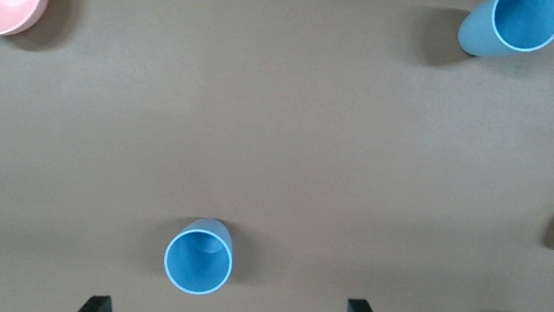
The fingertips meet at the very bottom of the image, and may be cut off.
From the fingertips, the distance to the blue cup at pixel column 198, row 254 comes to 41 centimeters.
